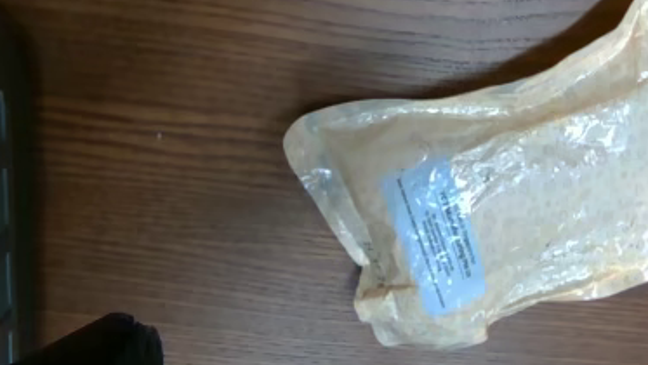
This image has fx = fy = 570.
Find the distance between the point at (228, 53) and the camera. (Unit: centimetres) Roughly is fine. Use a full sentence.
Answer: Along the camera's viewing axis, the point at (228, 53) is 28 centimetres out.
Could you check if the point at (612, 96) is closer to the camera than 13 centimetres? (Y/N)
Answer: N
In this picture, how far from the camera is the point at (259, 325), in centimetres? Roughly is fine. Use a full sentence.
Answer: Measured from the camera, the point at (259, 325) is 32 centimetres away.
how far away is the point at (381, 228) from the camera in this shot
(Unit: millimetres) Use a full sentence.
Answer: The camera sees the point at (381, 228) at a depth of 265 millimetres.
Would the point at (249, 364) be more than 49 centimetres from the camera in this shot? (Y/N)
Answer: N
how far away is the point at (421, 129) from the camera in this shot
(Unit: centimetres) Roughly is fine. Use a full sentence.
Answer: In camera coordinates, the point at (421, 129) has a depth of 25 centimetres.
